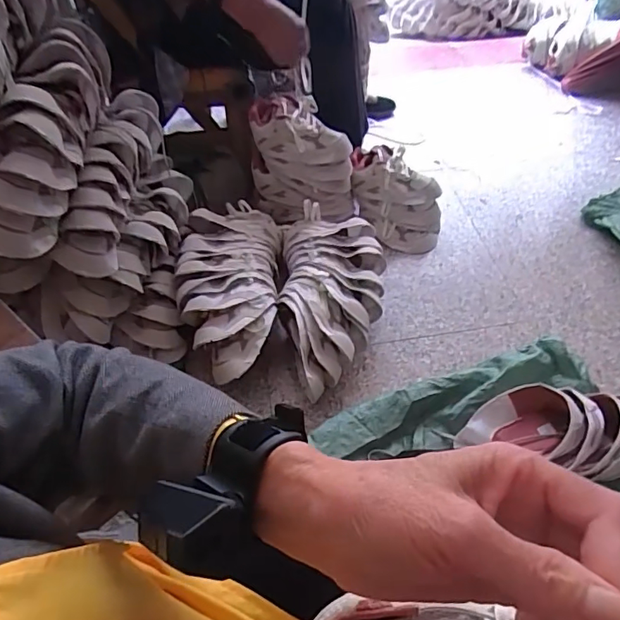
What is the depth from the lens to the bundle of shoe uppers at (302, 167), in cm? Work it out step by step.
Edge pixels: (282, 95), (282, 224)
True span across the view ~ 26.6 cm
Apparent span = 224 - 95 = 129 px
Focal length ~ 500 px
Distance = focal length * true span / apparent span = 500 * 26.6 / 129 = 103.1 cm
